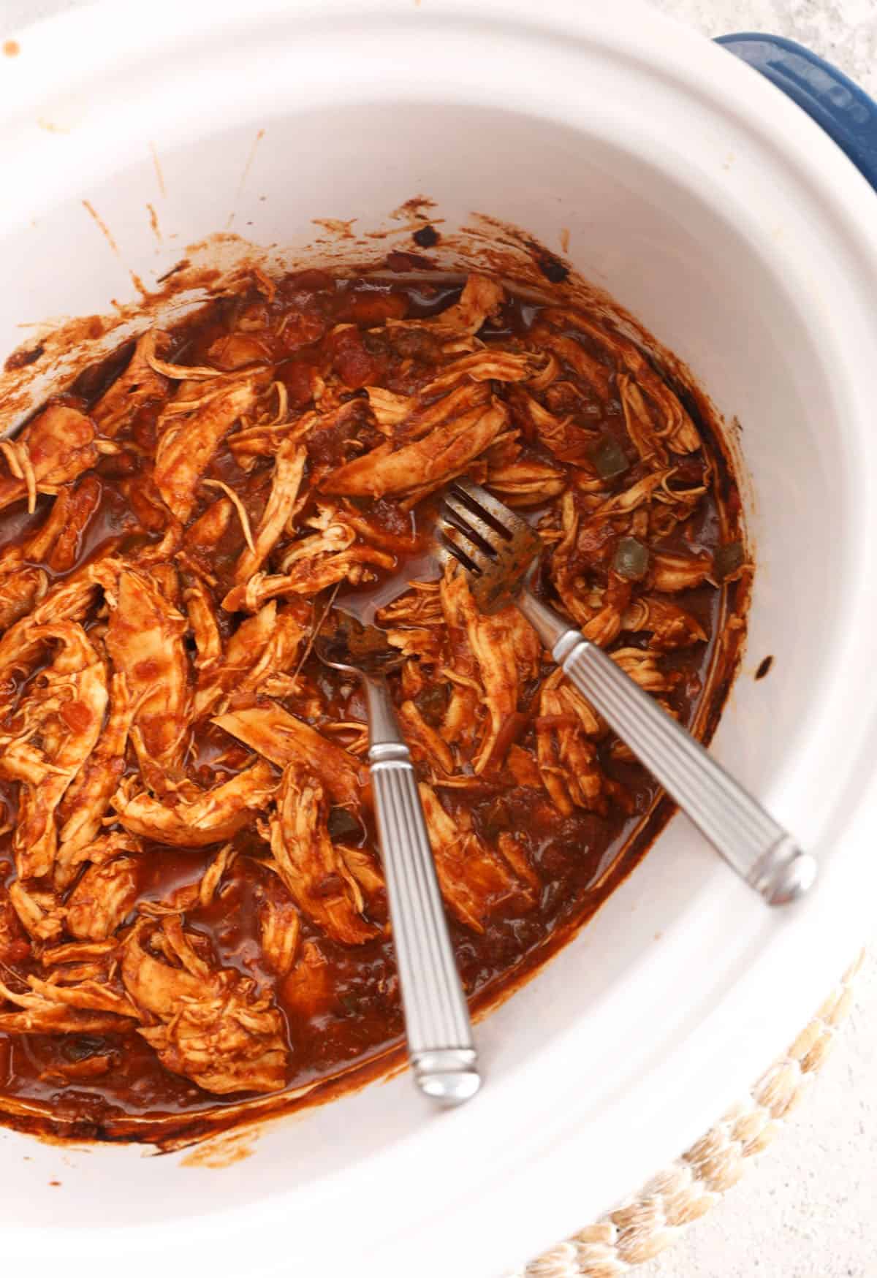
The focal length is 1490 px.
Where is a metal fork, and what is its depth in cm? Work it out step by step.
Pixel: (411, 882)
Edges: (353, 621), (457, 1105)
Span in the image = sqrt((457 - 353)^2 + (1105 - 621)^2) = 495 px
Physical span ≈ 14.9 cm
Depth = focal length * physical span / span in the image = 1490 * 14.9 / 495 = 44.9 cm
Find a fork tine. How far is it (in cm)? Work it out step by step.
Pixel: (491, 508)
Edges: (454, 481), (530, 534)
Span in the image = sqrt((530 - 454)^2 + (534 - 481)^2) = 93 px
Physical span ≈ 3.4 cm
Depth = focal length * physical span / span in the image = 1490 * 3.4 / 93 = 54.5 cm
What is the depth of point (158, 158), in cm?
46.3
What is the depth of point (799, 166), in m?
0.433
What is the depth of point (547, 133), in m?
0.457
